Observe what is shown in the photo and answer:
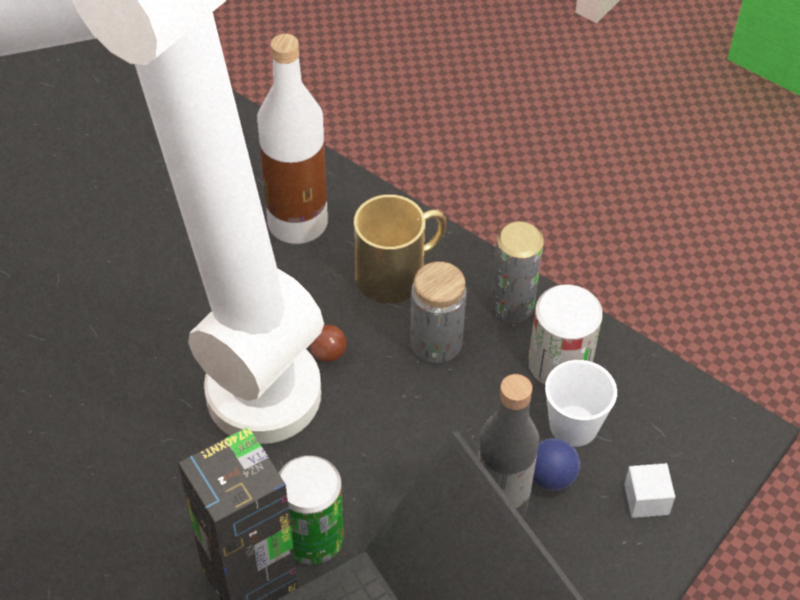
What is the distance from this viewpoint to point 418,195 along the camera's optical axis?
10.034 ft

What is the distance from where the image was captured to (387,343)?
1686 mm

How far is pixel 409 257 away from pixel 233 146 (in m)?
0.399

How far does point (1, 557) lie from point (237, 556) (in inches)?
12.08

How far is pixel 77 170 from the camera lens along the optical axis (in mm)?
1846

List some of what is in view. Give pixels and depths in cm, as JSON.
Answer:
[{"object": "jar", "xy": [437, 312], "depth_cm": 158.5}, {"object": "ball", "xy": [329, 344], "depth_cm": 163.8}]

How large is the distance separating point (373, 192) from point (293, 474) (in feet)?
1.665

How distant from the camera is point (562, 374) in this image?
1.587 meters

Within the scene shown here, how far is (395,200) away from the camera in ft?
5.544

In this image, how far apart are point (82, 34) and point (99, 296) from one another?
21.03 inches

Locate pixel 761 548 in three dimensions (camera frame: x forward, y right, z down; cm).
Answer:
(256.0, 65.2, 44.8)

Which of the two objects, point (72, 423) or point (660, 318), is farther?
point (660, 318)

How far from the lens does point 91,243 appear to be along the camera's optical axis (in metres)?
1.773

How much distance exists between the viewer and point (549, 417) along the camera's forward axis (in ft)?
5.225

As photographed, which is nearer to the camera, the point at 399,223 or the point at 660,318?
the point at 399,223

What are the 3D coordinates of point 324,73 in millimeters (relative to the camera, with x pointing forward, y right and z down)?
(3280, -174, -523)

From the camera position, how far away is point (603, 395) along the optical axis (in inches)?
62.56
